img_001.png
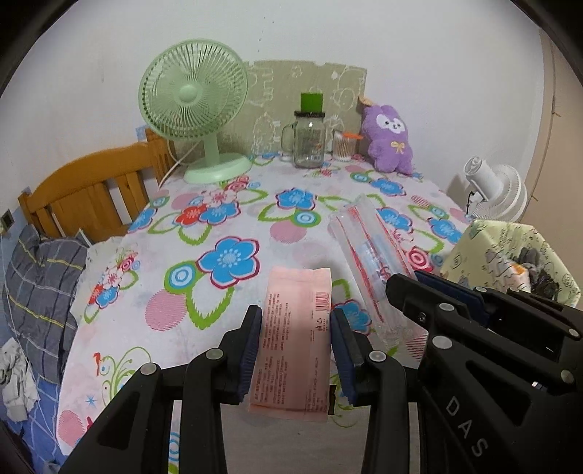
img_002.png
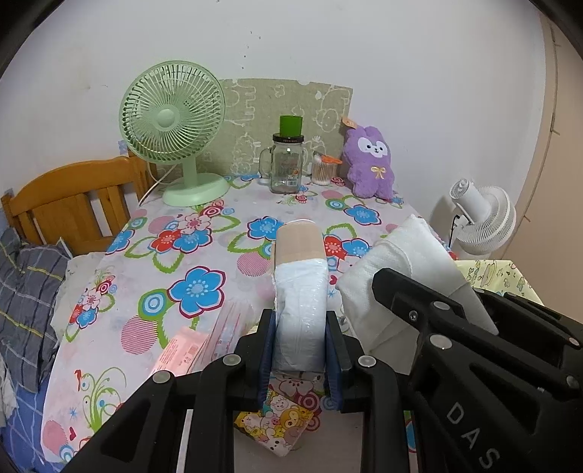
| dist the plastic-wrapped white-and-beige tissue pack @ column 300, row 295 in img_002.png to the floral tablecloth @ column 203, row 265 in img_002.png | 264 mm |
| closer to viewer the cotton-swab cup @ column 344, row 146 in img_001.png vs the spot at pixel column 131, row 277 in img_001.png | The spot at pixel column 131, row 277 in img_001.png |
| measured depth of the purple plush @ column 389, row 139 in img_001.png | 485 mm |
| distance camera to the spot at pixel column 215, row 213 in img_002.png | 466 mm |
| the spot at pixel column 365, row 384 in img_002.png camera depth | 62 mm |
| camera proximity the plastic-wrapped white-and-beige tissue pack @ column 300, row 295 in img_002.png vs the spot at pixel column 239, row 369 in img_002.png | The spot at pixel column 239, row 369 in img_002.png |
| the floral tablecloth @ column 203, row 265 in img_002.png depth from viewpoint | 336 mm |
